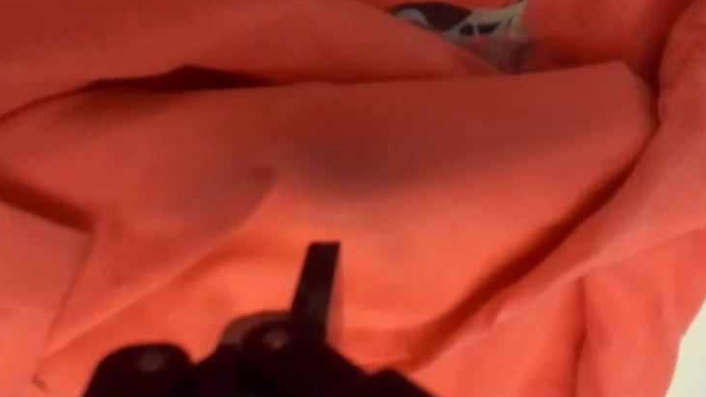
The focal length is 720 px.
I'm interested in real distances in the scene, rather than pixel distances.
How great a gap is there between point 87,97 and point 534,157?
106mm

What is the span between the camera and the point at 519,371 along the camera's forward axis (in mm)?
222

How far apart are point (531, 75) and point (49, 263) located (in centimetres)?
12.3

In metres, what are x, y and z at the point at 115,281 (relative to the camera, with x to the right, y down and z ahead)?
(-0.056, 0.020, 0.173)

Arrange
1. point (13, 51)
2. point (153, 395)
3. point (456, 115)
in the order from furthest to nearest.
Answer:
point (456, 115)
point (13, 51)
point (153, 395)

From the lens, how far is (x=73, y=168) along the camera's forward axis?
163 mm

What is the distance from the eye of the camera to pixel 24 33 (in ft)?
0.493

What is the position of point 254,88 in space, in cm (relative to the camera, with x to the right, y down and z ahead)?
(-2.3, -2.6, 17.0)

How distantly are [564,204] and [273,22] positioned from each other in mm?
86

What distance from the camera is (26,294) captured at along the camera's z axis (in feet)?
0.561

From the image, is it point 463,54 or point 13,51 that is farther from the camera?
point 463,54

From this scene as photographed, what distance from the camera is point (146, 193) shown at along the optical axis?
0.167 metres

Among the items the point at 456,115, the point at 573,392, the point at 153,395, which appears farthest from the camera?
the point at 573,392

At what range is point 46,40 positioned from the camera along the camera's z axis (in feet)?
0.495

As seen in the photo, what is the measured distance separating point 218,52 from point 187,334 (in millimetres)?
76

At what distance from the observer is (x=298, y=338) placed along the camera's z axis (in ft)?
0.384

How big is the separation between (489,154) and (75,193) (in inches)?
3.80

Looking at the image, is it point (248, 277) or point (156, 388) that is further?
point (248, 277)

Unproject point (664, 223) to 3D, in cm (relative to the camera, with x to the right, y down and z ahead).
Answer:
(8.1, 0.7, 18.3)

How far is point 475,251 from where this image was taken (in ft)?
0.603

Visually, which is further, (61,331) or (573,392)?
(573,392)

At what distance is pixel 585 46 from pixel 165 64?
106 mm

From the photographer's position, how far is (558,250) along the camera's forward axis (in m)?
0.187
